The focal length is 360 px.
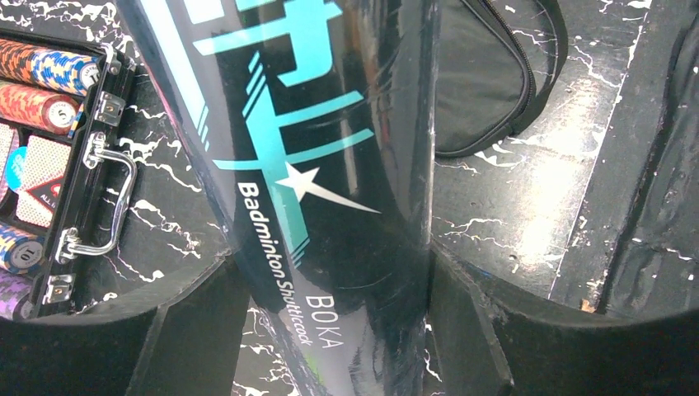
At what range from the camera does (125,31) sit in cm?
38.3

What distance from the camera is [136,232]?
356 millimetres

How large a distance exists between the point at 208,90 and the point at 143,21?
0.016m

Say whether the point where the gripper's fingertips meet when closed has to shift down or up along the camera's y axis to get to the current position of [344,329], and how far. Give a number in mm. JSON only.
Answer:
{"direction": "down", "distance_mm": 21}

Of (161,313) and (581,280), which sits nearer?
(161,313)

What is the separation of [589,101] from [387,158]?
254 mm

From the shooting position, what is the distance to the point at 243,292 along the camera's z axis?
0.428 ft

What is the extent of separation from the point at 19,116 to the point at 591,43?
0.517m

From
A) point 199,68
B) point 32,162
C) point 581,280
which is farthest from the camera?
point 32,162

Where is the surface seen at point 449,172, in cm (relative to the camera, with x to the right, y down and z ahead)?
(8.4, -2.3, 28.0)

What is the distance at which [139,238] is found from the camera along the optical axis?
0.354 metres

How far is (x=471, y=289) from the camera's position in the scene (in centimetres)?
9.2

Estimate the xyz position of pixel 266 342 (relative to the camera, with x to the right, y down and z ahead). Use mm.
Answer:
(-66, 122, 310)

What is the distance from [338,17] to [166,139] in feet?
1.124

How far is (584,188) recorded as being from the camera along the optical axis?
0.834 ft

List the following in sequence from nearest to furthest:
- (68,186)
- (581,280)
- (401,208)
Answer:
1. (401,208)
2. (581,280)
3. (68,186)

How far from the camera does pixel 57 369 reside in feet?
0.165

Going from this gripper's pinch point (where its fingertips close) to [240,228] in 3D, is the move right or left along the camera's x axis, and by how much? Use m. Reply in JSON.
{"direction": "left", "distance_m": 0.024}

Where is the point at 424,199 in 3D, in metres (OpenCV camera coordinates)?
(0.022, -0.001, 0.098)

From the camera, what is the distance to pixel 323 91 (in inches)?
2.71

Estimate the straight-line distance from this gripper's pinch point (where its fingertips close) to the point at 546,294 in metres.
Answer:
0.189

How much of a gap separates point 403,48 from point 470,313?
66 millimetres

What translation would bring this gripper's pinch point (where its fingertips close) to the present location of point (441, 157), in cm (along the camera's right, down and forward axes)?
(8.0, -5.2, 13.2)

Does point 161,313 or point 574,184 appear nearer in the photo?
point 161,313

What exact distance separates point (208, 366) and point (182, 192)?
0.914 ft

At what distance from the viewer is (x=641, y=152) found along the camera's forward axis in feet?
0.824

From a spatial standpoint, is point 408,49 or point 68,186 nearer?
point 408,49
